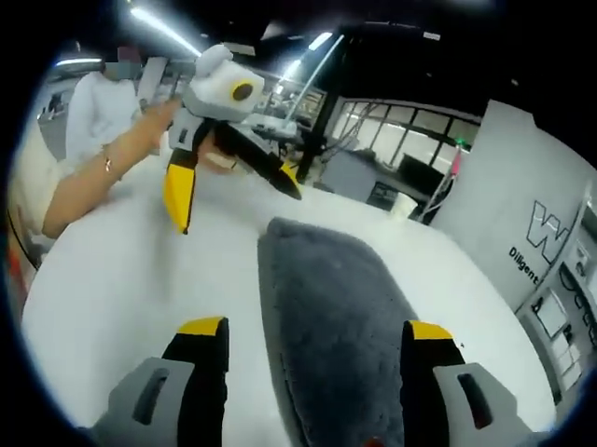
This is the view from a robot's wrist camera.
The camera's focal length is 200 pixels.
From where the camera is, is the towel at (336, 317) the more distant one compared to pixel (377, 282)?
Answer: No
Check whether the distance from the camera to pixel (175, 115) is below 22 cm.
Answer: Yes
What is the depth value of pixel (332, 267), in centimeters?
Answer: 23.9 cm
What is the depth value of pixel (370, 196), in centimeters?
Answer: 200.4 cm
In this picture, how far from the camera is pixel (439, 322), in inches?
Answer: 9.7 in
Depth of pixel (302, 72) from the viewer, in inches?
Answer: 154.4 in
